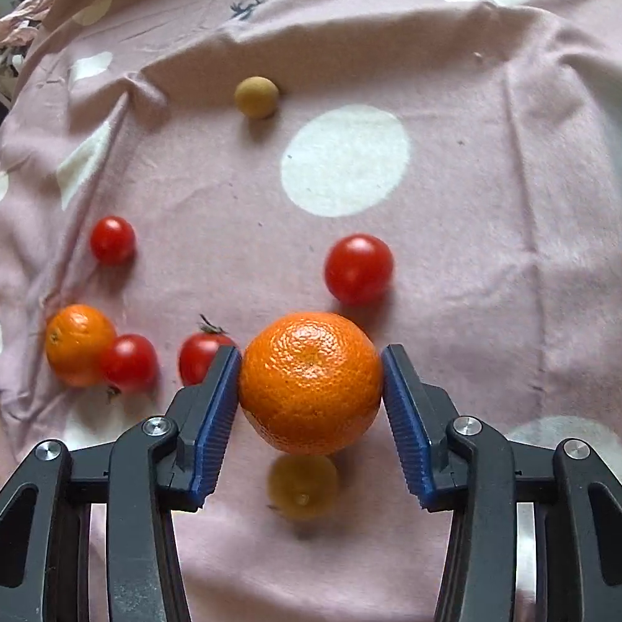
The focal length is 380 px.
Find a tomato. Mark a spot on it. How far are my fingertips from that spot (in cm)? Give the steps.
Where the fingertips would meet: at (316, 361), depth ≈ 12.9 cm
Tomato: at (361, 262), depth ≈ 14.3 cm
Forward = object depth - fingertip depth = 14.3 - 12.9 = 1.4 cm
Right of the fingertips ≈ 1.7 cm
Down from the fingertips ≈ -3.4 cm
Straight-line distance = √(forward² + right² + down²) = √(1.4² + 1.7² + (-3.4)²) = 4.1 cm
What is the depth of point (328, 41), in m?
0.202
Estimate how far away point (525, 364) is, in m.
0.115
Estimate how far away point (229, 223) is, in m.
0.197
